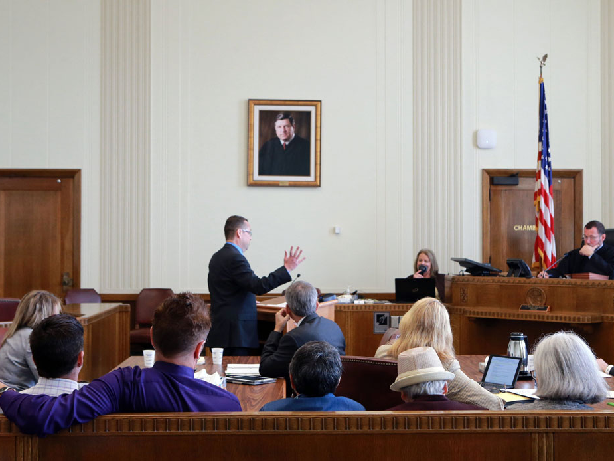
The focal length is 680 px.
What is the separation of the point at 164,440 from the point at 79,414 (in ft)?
0.80

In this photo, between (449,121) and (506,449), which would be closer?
(506,449)

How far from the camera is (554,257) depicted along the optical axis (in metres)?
7.35

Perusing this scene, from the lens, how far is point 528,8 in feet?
28.8

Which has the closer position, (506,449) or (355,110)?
(506,449)

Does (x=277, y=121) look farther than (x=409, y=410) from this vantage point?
Yes

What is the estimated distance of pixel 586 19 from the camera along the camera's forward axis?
8.77 meters

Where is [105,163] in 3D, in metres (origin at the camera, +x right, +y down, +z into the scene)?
(-2.56, -0.85, 8.59)

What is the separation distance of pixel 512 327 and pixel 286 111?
4.07 meters

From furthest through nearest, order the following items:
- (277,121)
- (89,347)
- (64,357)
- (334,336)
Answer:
1. (277,121)
2. (89,347)
3. (334,336)
4. (64,357)

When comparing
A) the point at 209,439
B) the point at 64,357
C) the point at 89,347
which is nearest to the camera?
the point at 209,439

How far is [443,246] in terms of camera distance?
8.64 m

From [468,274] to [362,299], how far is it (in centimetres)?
119

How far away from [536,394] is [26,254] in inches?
298

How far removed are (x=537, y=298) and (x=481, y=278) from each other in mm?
529

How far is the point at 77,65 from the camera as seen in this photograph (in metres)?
8.59

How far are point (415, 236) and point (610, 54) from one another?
136 inches

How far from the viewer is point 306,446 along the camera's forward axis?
1.90 metres

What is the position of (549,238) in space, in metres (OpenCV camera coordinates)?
(2.61, 0.08, 7.28)

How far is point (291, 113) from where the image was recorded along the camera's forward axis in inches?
340

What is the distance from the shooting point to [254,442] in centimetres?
190

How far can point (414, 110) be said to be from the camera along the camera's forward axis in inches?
343

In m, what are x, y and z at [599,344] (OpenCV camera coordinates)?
(2.44, 0.95, 5.65)
